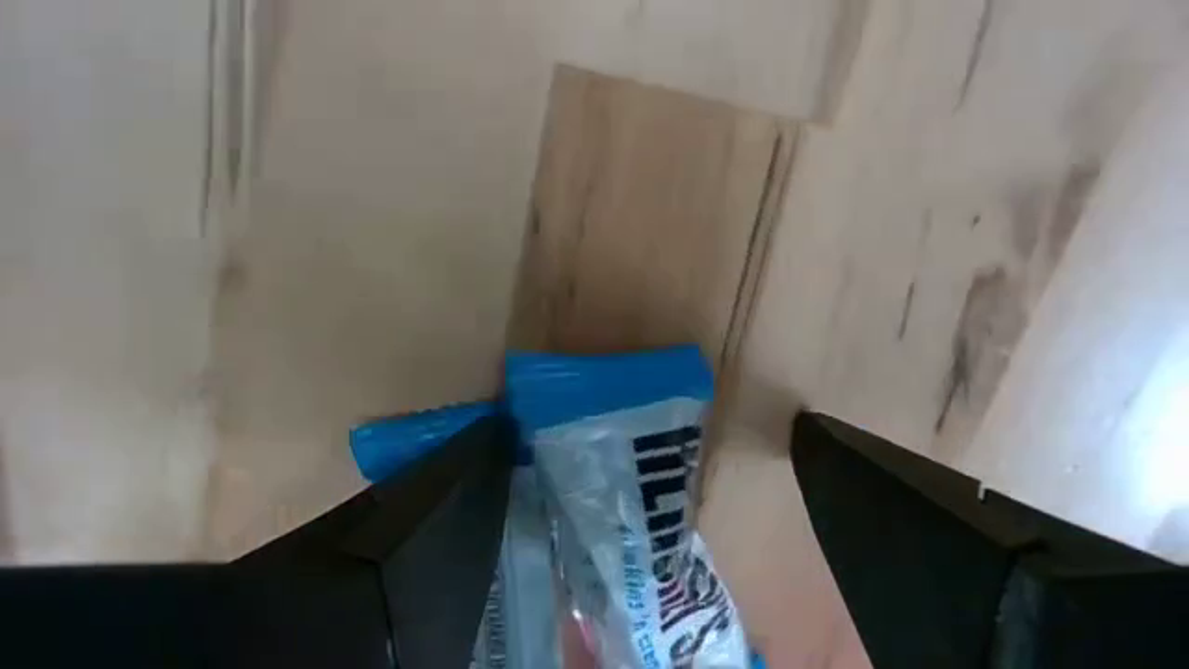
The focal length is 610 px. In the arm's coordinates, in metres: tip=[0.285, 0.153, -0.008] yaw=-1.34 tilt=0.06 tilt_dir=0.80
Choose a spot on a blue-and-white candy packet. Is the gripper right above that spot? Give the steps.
Blue-and-white candy packet: at (604, 402)
Going straight down, the gripper lands at: (664, 436)
Gap right in the picture ~ -0.010 m
Gap up in the picture ~ 0.014 m
Picture right, in the arm's axes = (cos(yaw), sin(yaw)) = (cos(-1.34), sin(-1.34)) = (0.229, -0.973)
Picture up, in the arm's axes = (-sin(yaw), cos(yaw)) = (0.973, 0.229)
Move = gap right * picture right + gap up * picture up = -0.010 * (0.229, -0.973) + 0.014 * (0.973, 0.229) = (0.011, 0.013) m
Goal = tip + move = (0.285, 0.153) + (0.011, 0.013) = (0.296, 0.166) m
Distance to move = sqrt(0.011**2 + 0.013**2) = 0.017 m
Lined up (within 0.02 m)? 0.017 < 0.02, so yes
